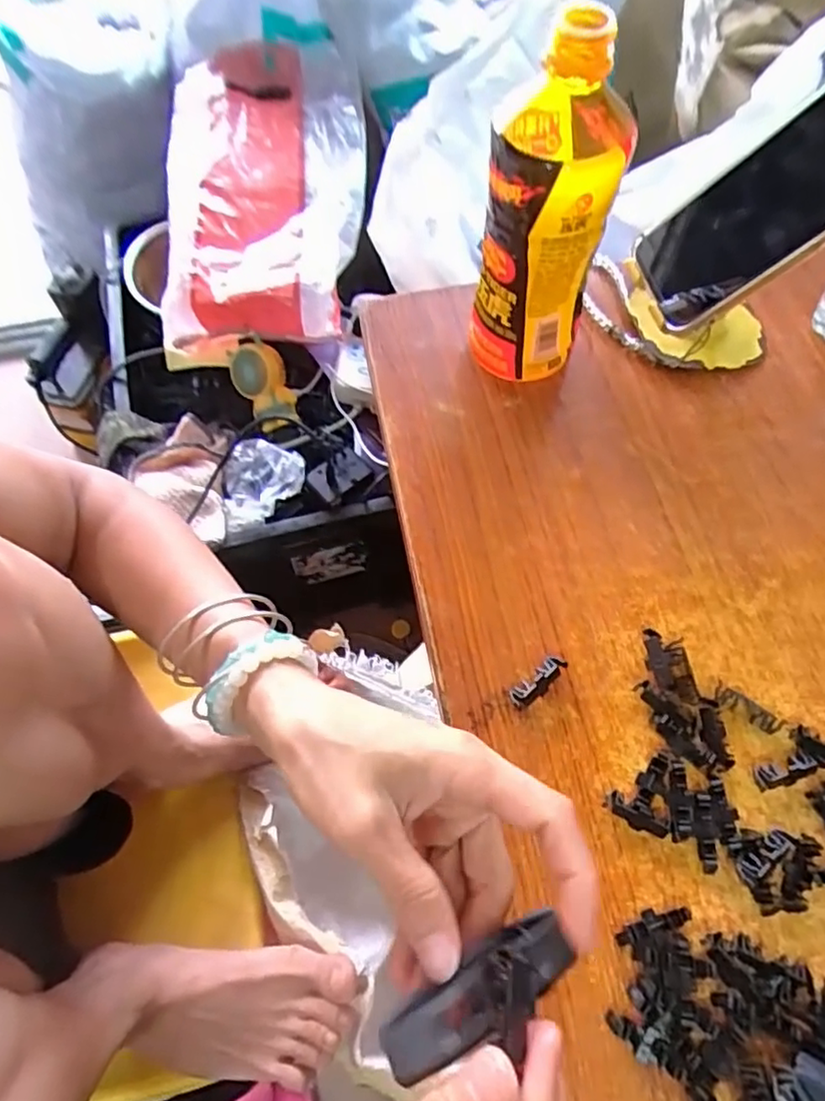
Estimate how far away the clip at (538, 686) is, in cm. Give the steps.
Edge pixels: (512, 705), (564, 660)
True size ~ 3.6 cm
Size in pixels = sqrt((564 - 512)**2 + (705 - 660)**2) = 69 px
Focal length ~ 630 px
Distance = focal length * true size / size in pixels = 630 * 3.6 / 69 = 32.9 cm
